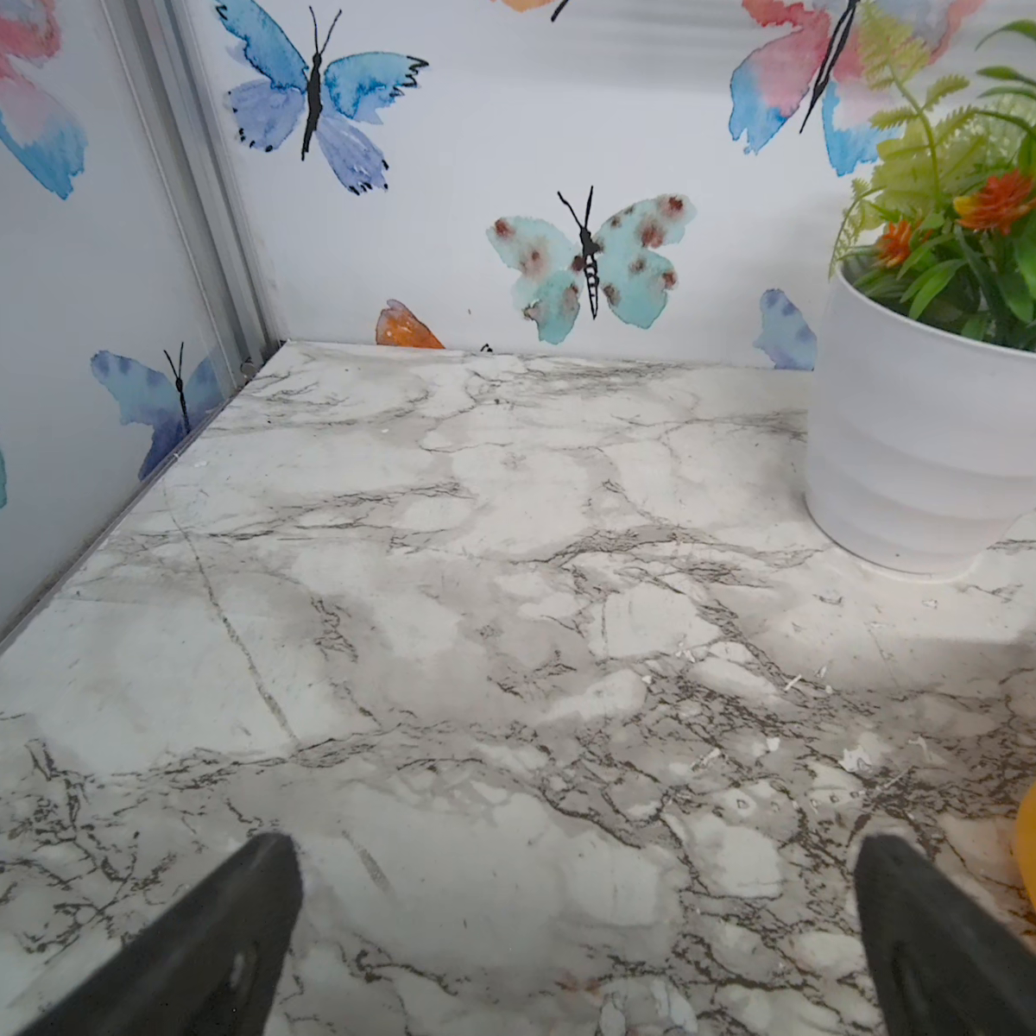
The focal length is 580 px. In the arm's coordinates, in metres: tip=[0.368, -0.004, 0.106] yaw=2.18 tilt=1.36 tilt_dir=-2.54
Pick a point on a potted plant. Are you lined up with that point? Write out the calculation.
Potted plant: at (991, 339)
Going straight down, the gripper lands at: (558, 1033)
Offset right in the picture ≈ 0.162 m
Offset up in the picture ≈ 0.175 m
Picture right, in the arm's axes = (cos(yaw), sin(yaw)) = (cos(2.18), sin(2.18)) = (-0.572, 0.820)
Picture up, in the arm's axes = (-sin(yaw), cos(yaw)) = (-0.820, -0.572)
Move = offset right × picture right + offset up × picture up = 0.162 × (-0.572, 0.820) + 0.175 × (-0.820, -0.572) = (-0.236, 0.033) m
Target = tip + move = (0.368, -0.004) + (-0.236, 0.033) = (0.132, 0.029) m
Length of the move = √((-0.236)² + 0.033²) = 0.238 m
Lined up (within 0.02 m)? 0.238 ≥ 0.02, so no
